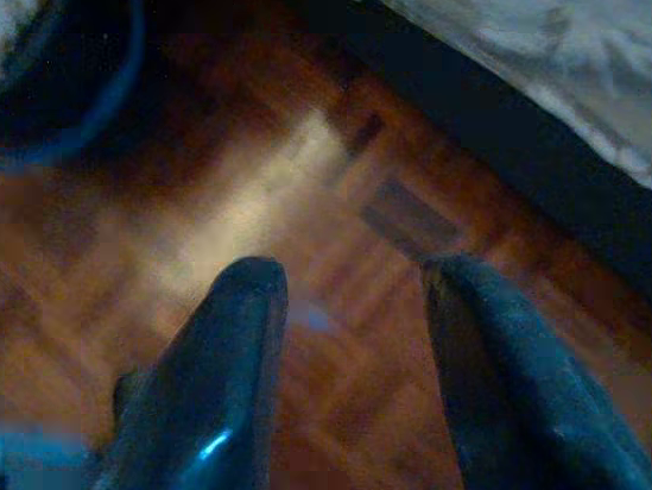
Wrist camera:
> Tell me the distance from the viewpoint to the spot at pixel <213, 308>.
0.073 meters
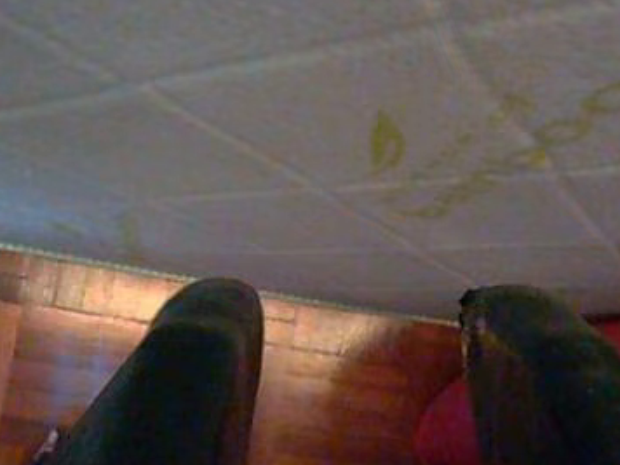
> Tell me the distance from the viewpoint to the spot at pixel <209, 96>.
0.233 meters
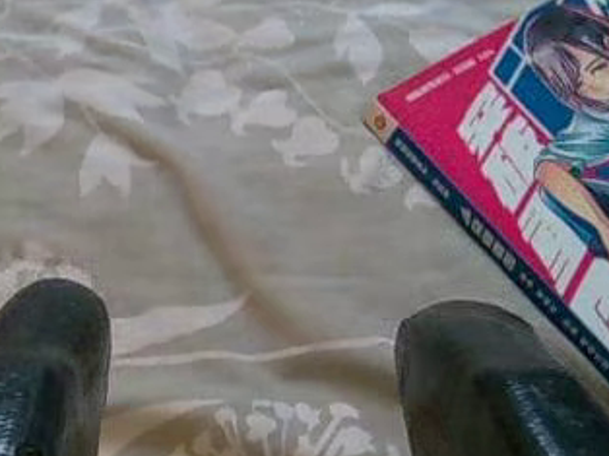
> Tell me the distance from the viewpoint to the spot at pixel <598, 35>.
0.352 meters
